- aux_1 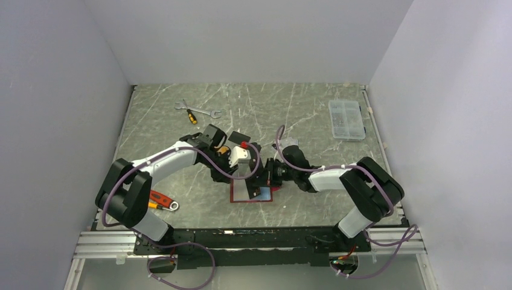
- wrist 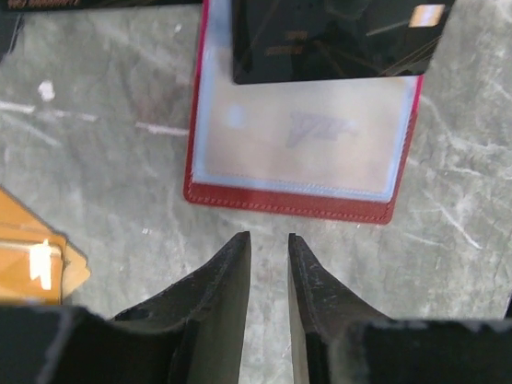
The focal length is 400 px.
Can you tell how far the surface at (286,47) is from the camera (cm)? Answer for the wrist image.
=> Roughly 15.1 cm
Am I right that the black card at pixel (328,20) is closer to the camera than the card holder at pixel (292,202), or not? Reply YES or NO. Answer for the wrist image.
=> YES
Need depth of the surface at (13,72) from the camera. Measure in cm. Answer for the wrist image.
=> Roughly 16.9 cm
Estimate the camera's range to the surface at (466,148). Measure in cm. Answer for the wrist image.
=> Roughly 19.8 cm
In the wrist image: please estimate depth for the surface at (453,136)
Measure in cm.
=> Roughly 19.6 cm
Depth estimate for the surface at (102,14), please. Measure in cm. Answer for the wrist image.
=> Roughly 16.7 cm
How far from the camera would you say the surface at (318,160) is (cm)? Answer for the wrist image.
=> Roughly 18.0 cm
